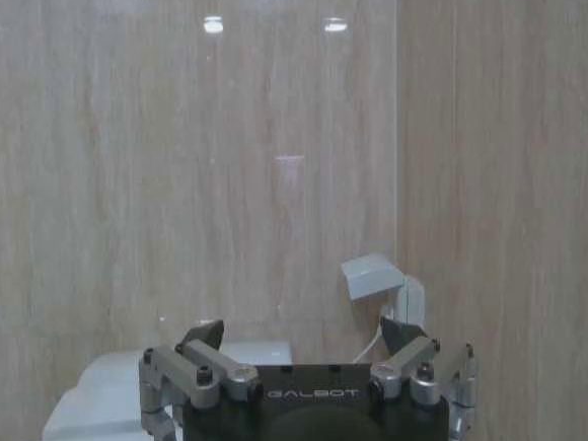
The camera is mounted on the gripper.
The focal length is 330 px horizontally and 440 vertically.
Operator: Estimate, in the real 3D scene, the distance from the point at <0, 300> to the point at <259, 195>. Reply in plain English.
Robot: Close to 60.9cm.
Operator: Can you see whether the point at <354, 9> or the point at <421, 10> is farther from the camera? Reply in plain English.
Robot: I think the point at <354, 9>.
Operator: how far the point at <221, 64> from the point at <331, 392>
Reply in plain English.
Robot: They're about 70.1cm apart.
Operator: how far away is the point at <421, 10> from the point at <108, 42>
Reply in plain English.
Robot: About 64.5cm apart.
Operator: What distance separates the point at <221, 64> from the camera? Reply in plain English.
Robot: Maybe 73.2cm.
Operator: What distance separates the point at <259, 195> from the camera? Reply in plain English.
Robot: About 76.0cm from the camera.
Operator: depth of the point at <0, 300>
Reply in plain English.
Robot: Somewhere near 73.2cm.
